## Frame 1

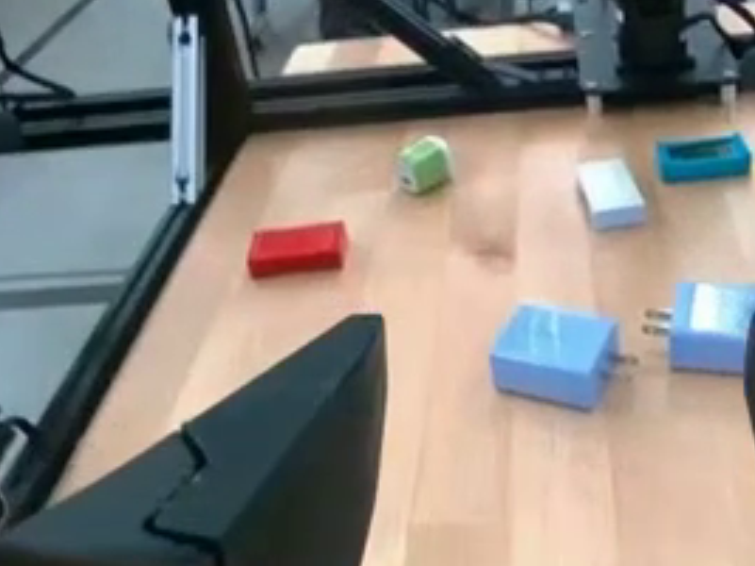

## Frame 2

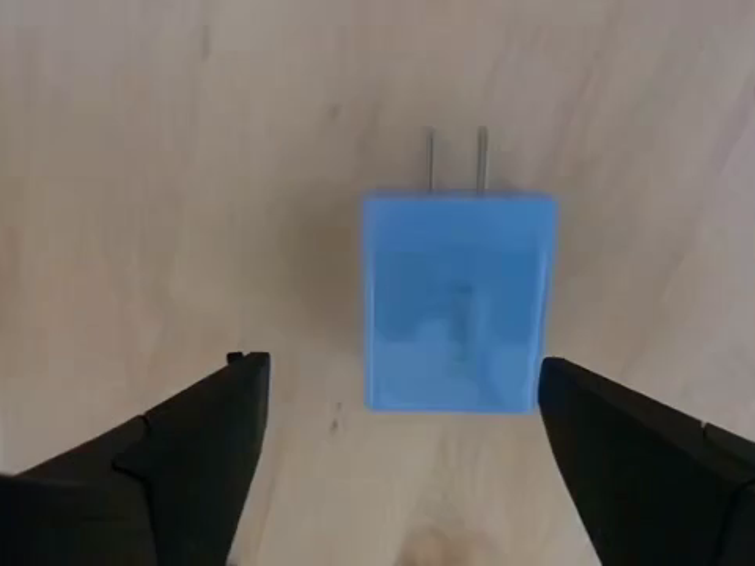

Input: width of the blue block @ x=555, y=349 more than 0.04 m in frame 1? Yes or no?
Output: yes
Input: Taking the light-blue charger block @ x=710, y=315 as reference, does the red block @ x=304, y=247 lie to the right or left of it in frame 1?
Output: left
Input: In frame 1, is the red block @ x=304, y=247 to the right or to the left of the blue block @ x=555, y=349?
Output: left
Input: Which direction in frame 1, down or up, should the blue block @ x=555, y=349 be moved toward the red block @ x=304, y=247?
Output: up
